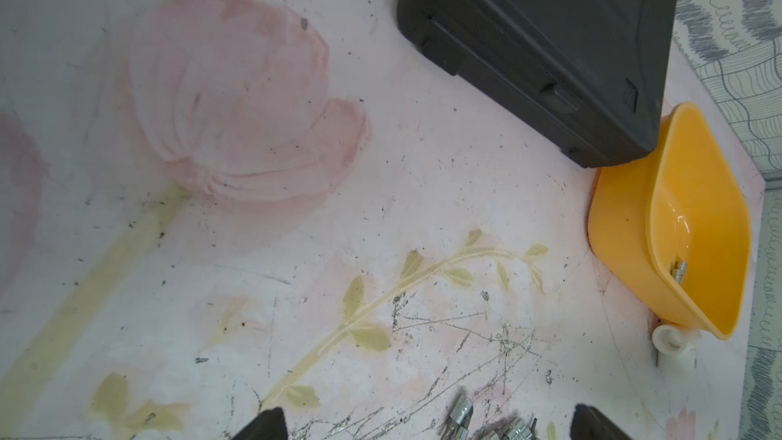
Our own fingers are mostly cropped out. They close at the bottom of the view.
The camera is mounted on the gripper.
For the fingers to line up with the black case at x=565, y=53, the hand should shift 8.7 centimetres to the right.
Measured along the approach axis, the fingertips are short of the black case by 16.3 centimetres.
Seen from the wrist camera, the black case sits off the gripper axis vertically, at 10.7 centimetres up.
